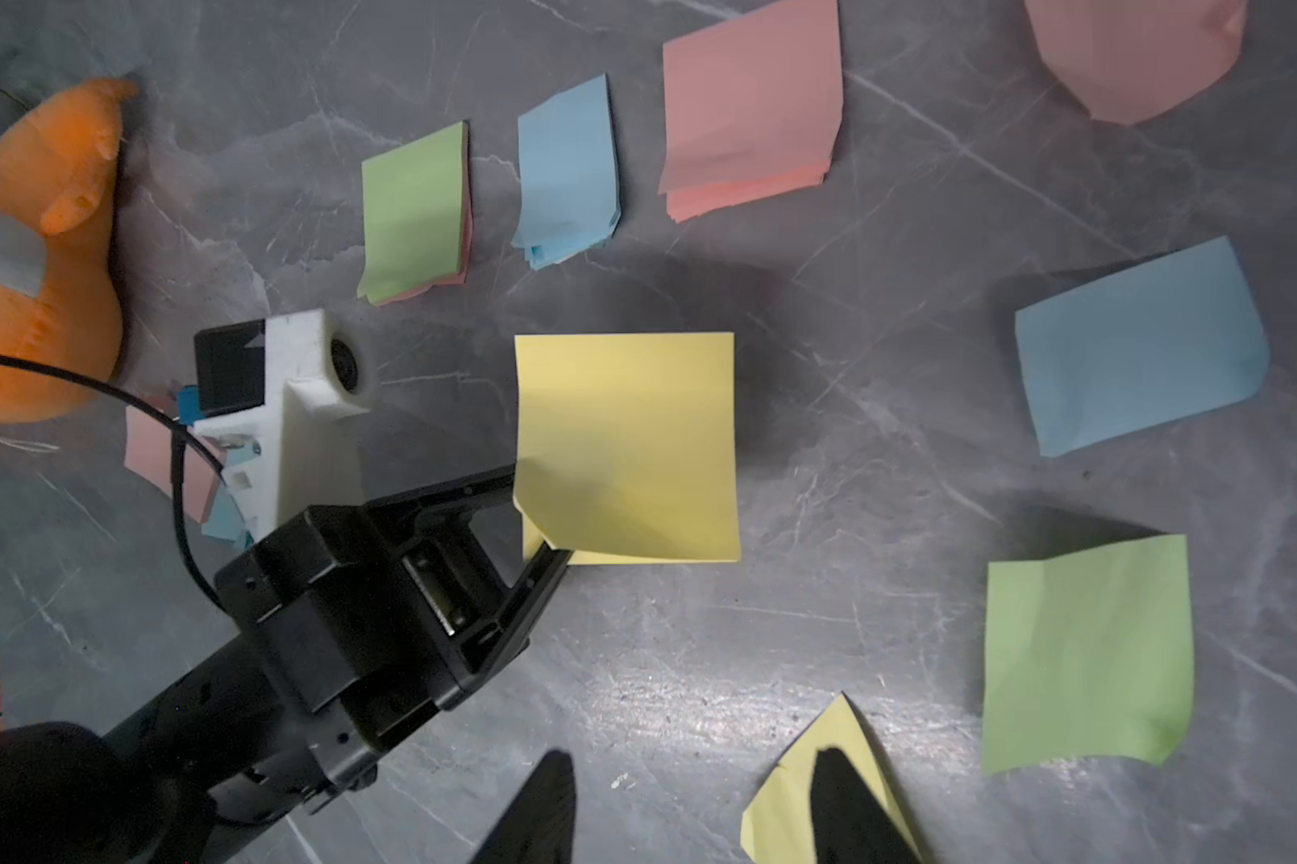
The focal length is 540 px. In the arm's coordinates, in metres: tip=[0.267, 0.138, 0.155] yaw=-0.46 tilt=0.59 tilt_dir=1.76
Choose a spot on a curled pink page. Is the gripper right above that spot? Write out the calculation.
Curled pink page: pixel (1133, 55)
Spot straight below the gripper: (808, 600)
Offset right in the picture ~ 0.108 m
Offset up in the picture ~ 0.184 m
Picture right, in the arm's axes = (cos(yaw), sin(yaw)) = (cos(-0.46), sin(-0.46)) = (0.896, -0.444)
Picture up, in the arm's axes = (-sin(yaw), cos(yaw)) = (0.444, 0.896)
Move = offset right * picture right + offset up * picture up = 0.108 * (0.896, -0.444) + 0.184 * (0.444, 0.896) = (0.178, 0.117) m
New position = tip + move = (0.267, 0.138) + (0.178, 0.117) = (0.445, 0.255) m
Distance to move = sqrt(0.178**2 + 0.117**2) = 0.213 m
Lined up (within 0.02 m)? 0.213 >= 0.02, so no
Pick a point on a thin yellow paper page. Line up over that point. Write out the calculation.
Thin yellow paper page: pixel (774, 828)
Spot straight below the gripper: (808, 600)
Offset right in the picture ~ -0.014 m
Offset up in the picture ~ -0.095 m
Picture right, in the arm's axes = (cos(yaw), sin(yaw)) = (cos(-0.46), sin(-0.46)) = (0.896, -0.444)
Picture up, in the arm's axes = (-sin(yaw), cos(yaw)) = (0.444, 0.896)
Move = offset right * picture right + offset up * picture up = -0.014 * (0.896, -0.444) + (-0.095) * (0.444, 0.896) = (-0.055, -0.079) m
New position = tip + move = (0.267, 0.138) + (-0.055, -0.079) = (0.212, 0.059) m
Distance to move = sqrt((-0.055)**2 + (-0.079)**2) = 0.096 m
Lined up to begin with (within 0.02 m)? 0.096 >= 0.02, so no
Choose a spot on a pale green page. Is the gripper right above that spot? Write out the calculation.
Pale green page: pixel (1091, 653)
Spot straight below the gripper: (808, 600)
Offset right in the picture ~ 0.098 m
Offset up in the picture ~ -0.009 m
Picture right, in the arm's axes = (cos(yaw), sin(yaw)) = (cos(-0.46), sin(-0.46)) = (0.896, -0.444)
Picture up, in the arm's axes = (-sin(yaw), cos(yaw)) = (0.444, 0.896)
Move = offset right * picture right + offset up * picture up = 0.098 * (0.896, -0.444) + (-0.009) * (0.444, 0.896) = (0.084, -0.052) m
New position = tip + move = (0.267, 0.138) + (0.084, -0.052) = (0.351, 0.086) m
Distance to move = sqrt(0.084**2 + (-0.052)**2) = 0.099 m
Lined up (within 0.02 m)? 0.099 >= 0.02, so no
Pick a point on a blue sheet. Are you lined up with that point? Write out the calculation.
Blue sheet: pixel (1145, 347)
Spot straight below the gripper: (808, 600)
Offset right in the picture ~ 0.111 m
Offset up in the picture ~ 0.091 m
Picture right, in the arm's axes = (cos(yaw), sin(yaw)) = (cos(-0.46), sin(-0.46)) = (0.896, -0.444)
Picture up, in the arm's axes = (-sin(yaw), cos(yaw)) = (0.444, 0.896)
Move = offset right * picture right + offset up * picture up = 0.111 * (0.896, -0.444) + 0.091 * (0.444, 0.896) = (0.140, 0.032) m
New position = tip + move = (0.267, 0.138) + (0.140, 0.032) = (0.407, 0.170) m
Distance to move = sqrt(0.140**2 + 0.032**2) = 0.144 m
Lined up (within 0.02 m)? 0.144 >= 0.02, so no
